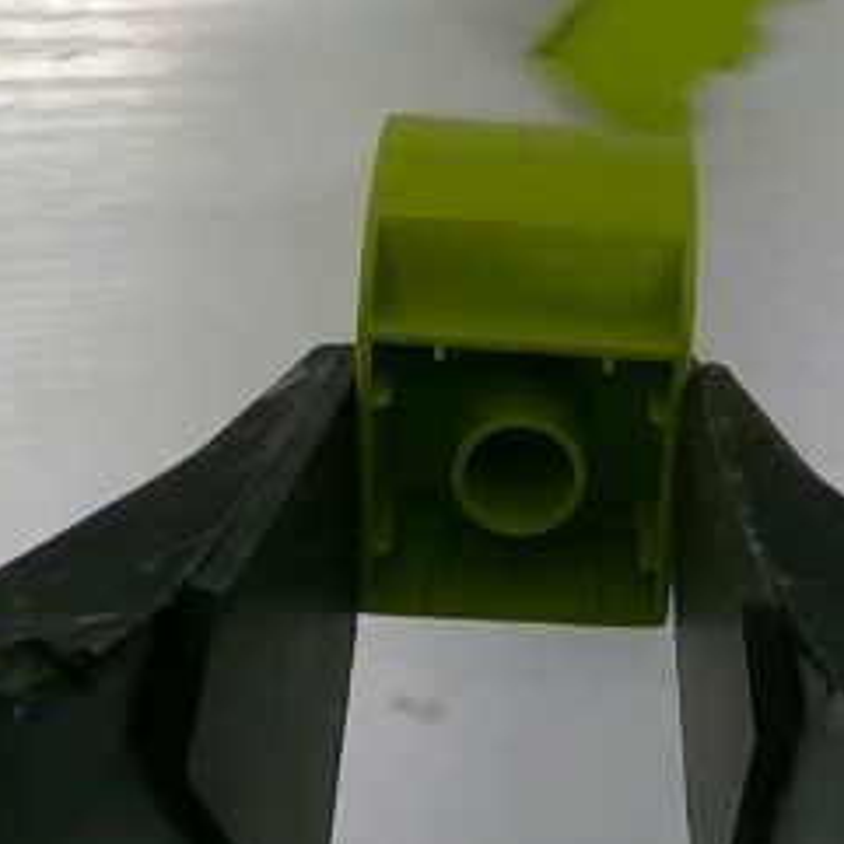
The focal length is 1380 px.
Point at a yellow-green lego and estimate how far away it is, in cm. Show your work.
Pixel: (530, 253)
Edge pixels: (504, 618), (539, 126)
Apparent size = √((539 − 504)² + (618 − 126)²) = 493 px
Actual size ≈ 5.0 cm
Distance from the camera = focal length × actual size / apparent size = 1380 × 5.0 / 493 = 14.0 cm
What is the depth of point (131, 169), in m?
0.22
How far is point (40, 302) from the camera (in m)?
0.22
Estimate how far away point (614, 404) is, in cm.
13.7
